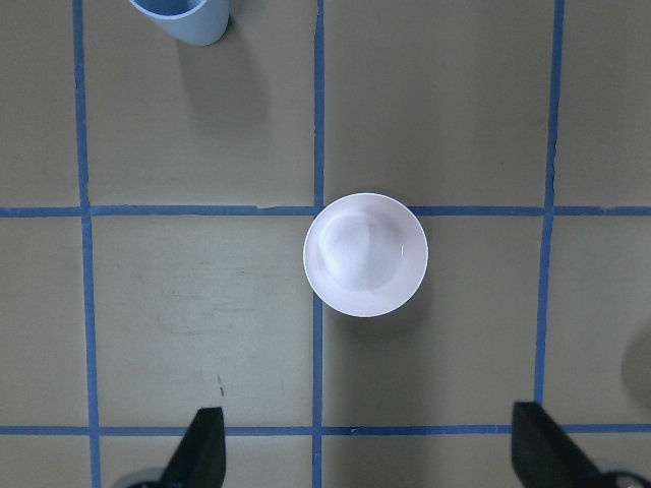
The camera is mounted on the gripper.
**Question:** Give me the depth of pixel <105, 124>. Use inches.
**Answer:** 18.7

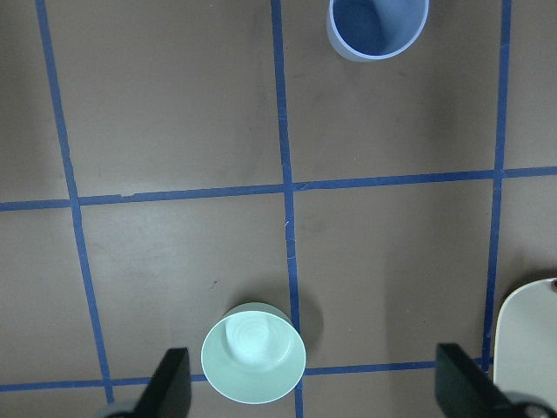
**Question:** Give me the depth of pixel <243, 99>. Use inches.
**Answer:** 17.2

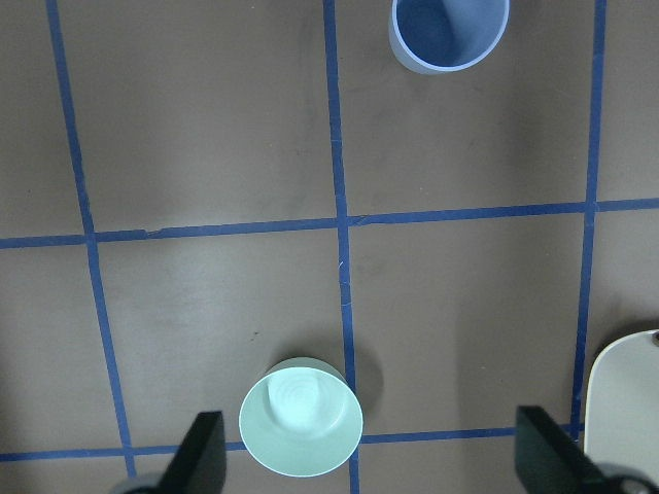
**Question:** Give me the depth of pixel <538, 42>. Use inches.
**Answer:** 16.6

